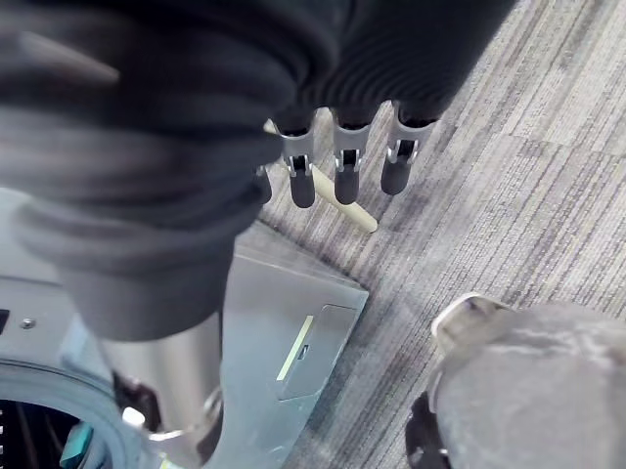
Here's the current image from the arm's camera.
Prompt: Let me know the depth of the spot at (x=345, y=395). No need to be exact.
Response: around 488 mm

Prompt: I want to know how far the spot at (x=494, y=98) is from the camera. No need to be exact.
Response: around 481 mm

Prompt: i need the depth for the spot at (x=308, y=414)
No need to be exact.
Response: around 474 mm

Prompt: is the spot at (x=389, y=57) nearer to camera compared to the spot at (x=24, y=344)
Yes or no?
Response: yes

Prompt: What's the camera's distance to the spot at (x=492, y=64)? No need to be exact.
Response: around 496 mm

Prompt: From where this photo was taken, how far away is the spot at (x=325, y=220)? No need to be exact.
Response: around 597 mm

